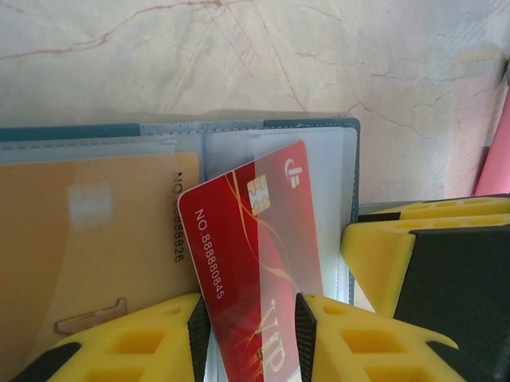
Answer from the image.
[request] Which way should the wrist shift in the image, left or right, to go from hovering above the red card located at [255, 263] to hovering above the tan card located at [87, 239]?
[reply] left
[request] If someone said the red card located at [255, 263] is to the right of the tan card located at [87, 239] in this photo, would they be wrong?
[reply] no
